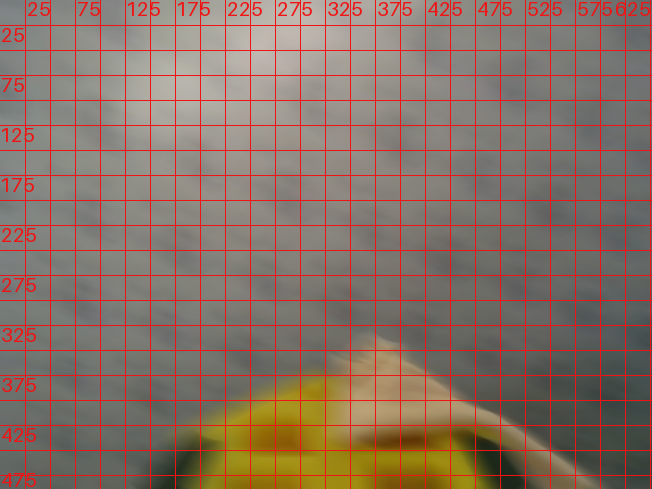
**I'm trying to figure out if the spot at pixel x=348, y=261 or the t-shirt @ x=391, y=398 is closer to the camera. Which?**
the t-shirt @ x=391, y=398

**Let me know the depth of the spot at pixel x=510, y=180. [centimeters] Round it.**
roughly 39 cm

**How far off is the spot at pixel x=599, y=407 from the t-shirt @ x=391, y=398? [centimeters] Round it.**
roughly 54 cm

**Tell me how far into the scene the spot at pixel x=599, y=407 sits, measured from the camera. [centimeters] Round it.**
roughly 48 cm

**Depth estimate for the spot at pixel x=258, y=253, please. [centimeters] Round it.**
roughly 39 cm

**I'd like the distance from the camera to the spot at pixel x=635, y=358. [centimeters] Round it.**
roughly 46 cm

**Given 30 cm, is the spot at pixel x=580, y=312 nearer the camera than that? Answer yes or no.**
no

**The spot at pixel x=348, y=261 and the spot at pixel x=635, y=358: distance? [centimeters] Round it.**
roughly 36 cm

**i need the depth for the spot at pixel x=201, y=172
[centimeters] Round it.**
roughly 37 cm

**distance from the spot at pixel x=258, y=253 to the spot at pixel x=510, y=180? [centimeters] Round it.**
roughly 26 cm

